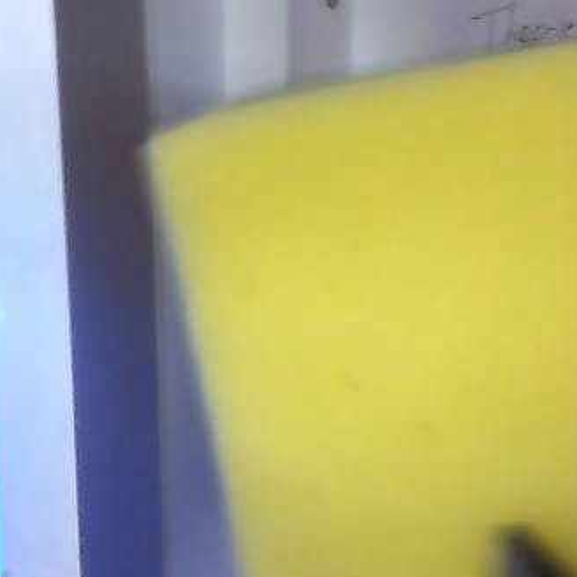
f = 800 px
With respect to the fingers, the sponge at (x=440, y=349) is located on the right.
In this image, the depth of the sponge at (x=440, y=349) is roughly 9.7 centimeters.
